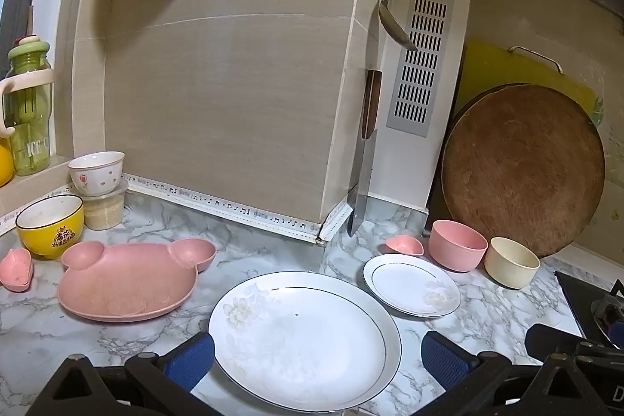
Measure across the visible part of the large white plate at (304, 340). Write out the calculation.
True size ≈ 20.3 cm
Edge pixels: (210, 316), (398, 366)
Size in pixels = √((398 − 210)² + (366 − 316)²) = 195 px
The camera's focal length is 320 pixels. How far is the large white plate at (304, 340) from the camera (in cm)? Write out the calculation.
Distance from the camera = focal length × true size ÷ size in pixels = 320 × 20.3 ÷ 195 = 33.3 cm
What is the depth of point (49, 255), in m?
0.378
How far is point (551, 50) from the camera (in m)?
0.466
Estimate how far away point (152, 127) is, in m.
0.471
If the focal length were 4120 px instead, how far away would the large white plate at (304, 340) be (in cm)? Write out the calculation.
Distance from the camera = focal length × true size ÷ size in pixels = 4120 × 20.3 ÷ 195 = 428.9 cm
